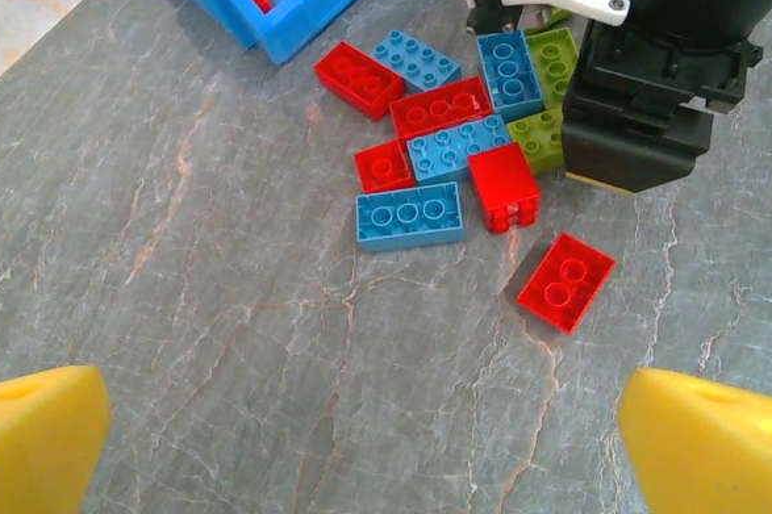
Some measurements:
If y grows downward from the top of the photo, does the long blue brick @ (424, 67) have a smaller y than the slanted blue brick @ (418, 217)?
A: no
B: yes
B
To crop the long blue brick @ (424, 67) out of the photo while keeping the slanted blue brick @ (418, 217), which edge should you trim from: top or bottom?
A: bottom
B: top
B
